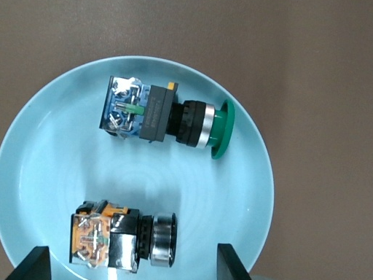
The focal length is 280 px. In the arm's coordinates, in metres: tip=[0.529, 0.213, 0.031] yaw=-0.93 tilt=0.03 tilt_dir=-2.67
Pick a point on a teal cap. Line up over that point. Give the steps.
Teal cap: pixel (223, 129)
Going straight down, the gripper lands at: (136, 241)
Gap right in the picture ≈ 0.054 m
Gap up in the picture ≈ 0.069 m
Picture right, in the arm's axes = (cos(yaw), sin(yaw)) = (cos(-0.93), sin(-0.93)) = (0.598, -0.802)
Picture up, in the arm's axes = (-sin(yaw), cos(yaw)) = (0.802, 0.598)
Move = gap right * picture right + gap up * picture up = 0.054 * (0.598, -0.802) + 0.069 * (0.802, 0.598) = (0.088, -0.002) m
New position = tip + move = (0.529, 0.213) + (0.088, -0.002) = (0.617, 0.211) m
Distance to move = sqrt(0.088^2 + (-0.002)^2) = 0.088 m
Lined up to begin with (within 0.02 m)? 0.088 >= 0.02, so no
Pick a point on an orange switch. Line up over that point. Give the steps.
Orange switch: pixel (122, 239)
Going straight down, the gripper lands at: (136, 241)
Gap right in the picture ≈ -0.009 m
Gap up in the picture ≈ 0.002 m
Picture right, in the arm's axes = (cos(yaw), sin(yaw)) = (cos(-0.93), sin(-0.93)) = (0.598, -0.802)
Picture up, in the arm's axes = (-sin(yaw), cos(yaw)) = (0.802, 0.598)
Move = gap right * picture right + gap up * picture up = -0.009 * (0.598, -0.802) + 0.002 * (0.802, 0.598) = (-0.004, 0.008) m
New position = tip + move = (0.529, 0.213) + (-0.004, 0.008) = (0.525, 0.221) m
Distance to move = sqrt((-0.004)^2 + 0.008^2) = 0.009 m
Lined up to begin with (within 0.02 m)? 0.009 < 0.02, so yes
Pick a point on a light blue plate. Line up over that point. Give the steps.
Light blue plate: pixel (19, 155)
Going straight down, the gripper lands at: (136, 241)
Gap right in the picture ≈ -0.081 m
Gap up in the picture ≈ 0.053 m
Picture right, in the arm's axes = (cos(yaw), sin(yaw)) = (cos(-0.93), sin(-0.93)) = (0.598, -0.802)
Picture up, in the arm's axes = (-sin(yaw), cos(yaw)) = (0.802, 0.598)
Move = gap right * picture right + gap up * picture up = -0.081 * (0.598, -0.802) + 0.053 * (0.802, 0.598) = (-0.006, 0.097) m
New position = tip + move = (0.529, 0.213) + (-0.006, 0.097) = (0.523, 0.310) m
Distance to move = sqrt((-0.006)^2 + 0.097^2) = 0.097 m
Lined up to begin with (within 0.02 m)? 0.097 >= 0.02, so no
